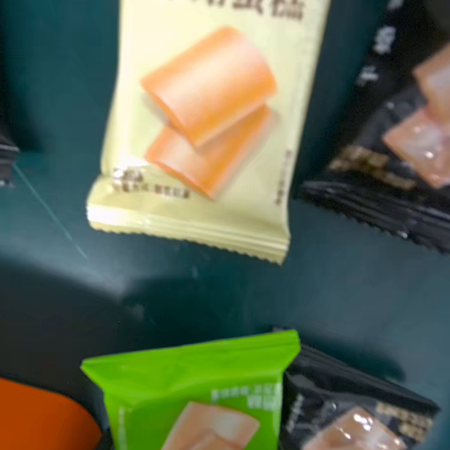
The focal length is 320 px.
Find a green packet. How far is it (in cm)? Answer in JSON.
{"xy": [193, 399], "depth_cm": 6.8}
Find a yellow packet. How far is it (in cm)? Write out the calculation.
Position in the image: (218, 48)
Endpoints: (115, 92), (303, 124)
Size in the image = √((303 − 115)² + (124 − 92)²) = 191 px
Physical size ≈ 4.6 cm
Depth = focal length × physical size ÷ size in the image = 320 × 4.6 ÷ 191 = 7.7 cm
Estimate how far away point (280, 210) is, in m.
0.085
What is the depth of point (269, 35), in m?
0.072
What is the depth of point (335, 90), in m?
0.085
